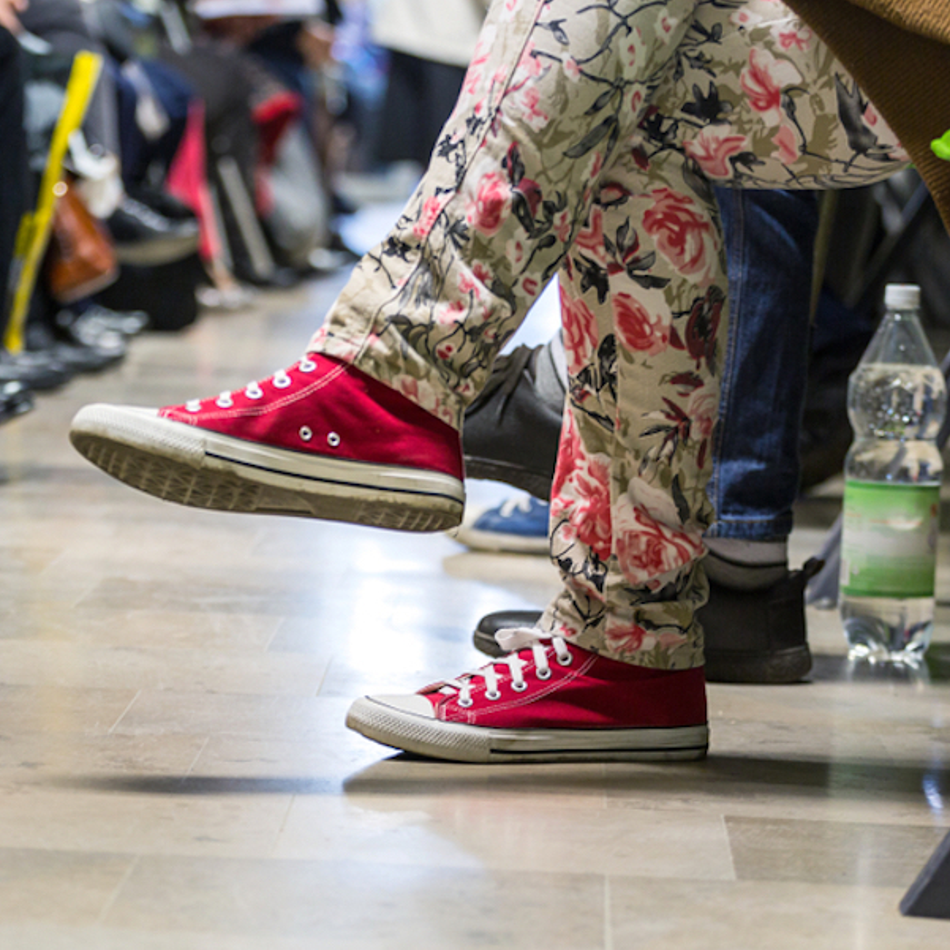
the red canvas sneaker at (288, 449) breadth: 10 cm
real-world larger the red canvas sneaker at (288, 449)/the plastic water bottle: the plastic water bottle
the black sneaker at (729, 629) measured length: 26 cm
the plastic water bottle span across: 8 cm
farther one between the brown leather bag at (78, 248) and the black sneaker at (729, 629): the brown leather bag
